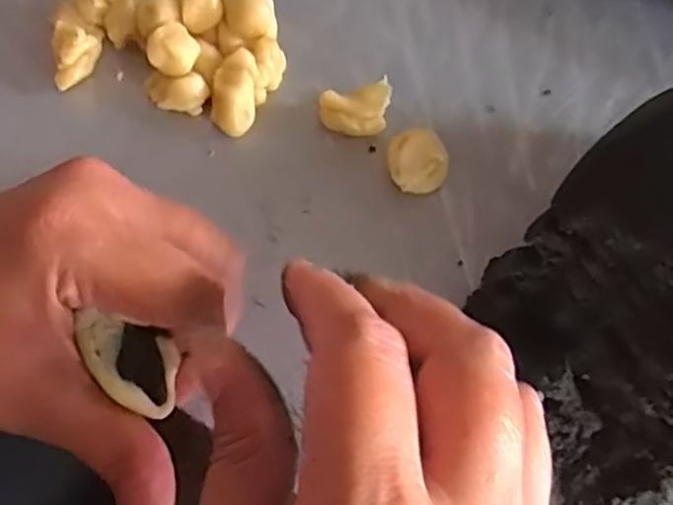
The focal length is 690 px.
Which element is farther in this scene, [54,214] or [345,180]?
[345,180]

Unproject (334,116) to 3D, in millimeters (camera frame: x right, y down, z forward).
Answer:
(-1, -60, 301)

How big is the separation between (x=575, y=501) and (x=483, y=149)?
15.1 cm

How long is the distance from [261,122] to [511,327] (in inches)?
5.62

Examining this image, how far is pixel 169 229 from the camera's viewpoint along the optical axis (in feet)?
0.700

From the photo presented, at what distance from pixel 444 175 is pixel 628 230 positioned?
0.107 metres

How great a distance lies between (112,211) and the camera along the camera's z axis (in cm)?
20.4

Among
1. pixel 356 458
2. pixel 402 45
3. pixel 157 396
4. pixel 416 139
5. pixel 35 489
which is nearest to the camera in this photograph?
pixel 356 458

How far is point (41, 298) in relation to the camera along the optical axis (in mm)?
194

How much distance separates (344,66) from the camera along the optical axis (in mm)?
325

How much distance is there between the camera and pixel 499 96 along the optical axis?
0.318 m

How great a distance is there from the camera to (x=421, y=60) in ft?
1.074

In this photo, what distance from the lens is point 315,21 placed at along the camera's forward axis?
0.335 meters

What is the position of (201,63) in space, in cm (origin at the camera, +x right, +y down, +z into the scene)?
(-5.9, -8.3, 30.3)

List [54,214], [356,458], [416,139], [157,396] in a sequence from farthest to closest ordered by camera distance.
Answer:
[416,139], [157,396], [54,214], [356,458]

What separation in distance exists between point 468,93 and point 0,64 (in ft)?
0.710

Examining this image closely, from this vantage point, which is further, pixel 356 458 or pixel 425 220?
pixel 425 220

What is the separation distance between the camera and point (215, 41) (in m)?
0.308

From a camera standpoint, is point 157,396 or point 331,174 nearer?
point 157,396

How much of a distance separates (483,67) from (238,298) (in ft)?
0.564

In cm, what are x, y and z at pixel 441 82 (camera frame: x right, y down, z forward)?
(4.9, -8.0, 32.2)

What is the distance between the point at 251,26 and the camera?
0.301 metres

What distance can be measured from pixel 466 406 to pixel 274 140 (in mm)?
189
